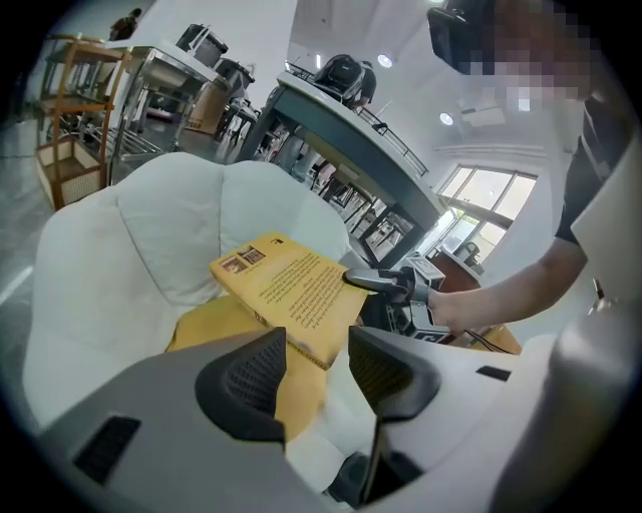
Based on this photo, what's the distance between the point at column 340, row 314 and the book seen at column 295, row 291?
=> Best guess: 7.3 cm.
What is the depth value of the point at column 299, row 293?
=> It's roughly 21.4 cm from the lens.
From where this photo was taken, how far away is the book seen at column 295, row 291?
=> About 21.7 cm.
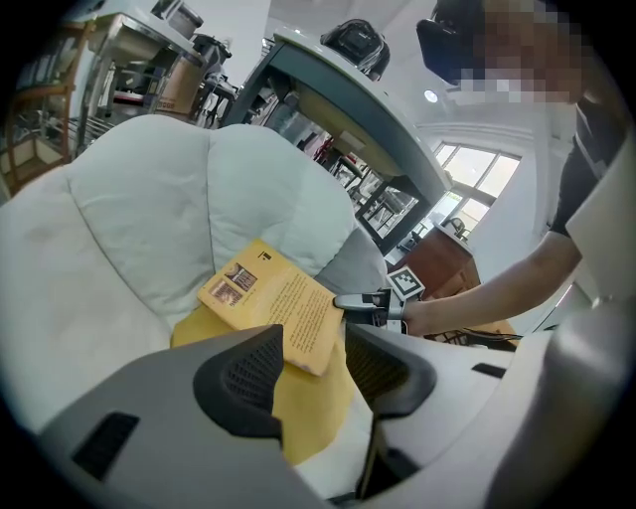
Based on this photo, what's the distance between the book seen at column 274, row 304 and the point at column 336, row 211?
=> Best guess: 30.0 cm.
What is the depth value of the book seen at column 274, row 304?
=> It's roughly 23.8 cm from the lens.
From where this photo was taken, how far away is the point at column 241, row 210?
=> About 27.2 cm.
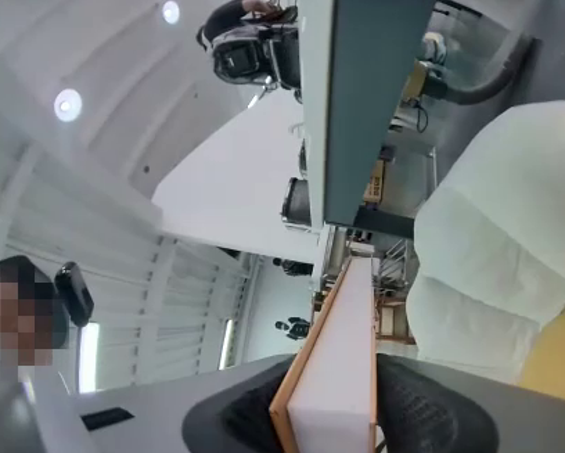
Based on this photo, what's the distance between the point at column 526, row 284 and the point at column 159, row 347?
=> Best guess: 381.9 cm.
What is the depth value of the point at column 165, row 198?
=> It's roughly 328.1 cm from the lens.
From where this photo was taken, how far away is the point at column 518, row 335?
=> About 23.3 cm.
